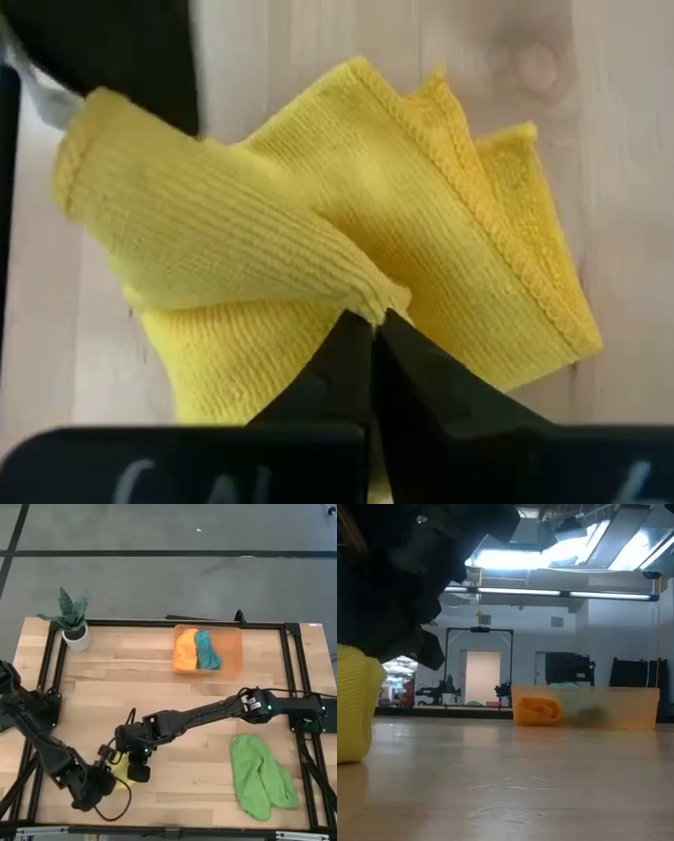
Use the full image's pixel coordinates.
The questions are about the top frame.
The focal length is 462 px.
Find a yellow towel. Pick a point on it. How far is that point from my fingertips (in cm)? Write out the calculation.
Where the fingertips would meet: at (379, 333), depth ≈ 10.9 cm
Yellow towel: at (477, 241), depth ≈ 11.8 cm
Forward = object depth - fingertip depth = 11.8 - 10.9 = 0.9 cm
Right of the fingertips ≈ 2.6 cm
Down from the fingertips ≈ -2.2 cm
Distance = √(forward² + right² + down²) = √(0.9² + 2.6² + (-2.2)²) = 3.5 cm
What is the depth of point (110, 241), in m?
0.100
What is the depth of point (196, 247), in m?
0.101
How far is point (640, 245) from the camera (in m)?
0.122
